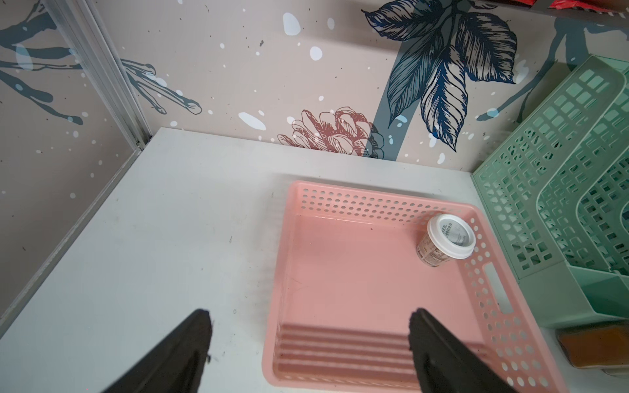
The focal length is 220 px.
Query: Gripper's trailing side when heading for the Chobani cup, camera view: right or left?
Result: left
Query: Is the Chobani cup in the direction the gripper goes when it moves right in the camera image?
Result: yes
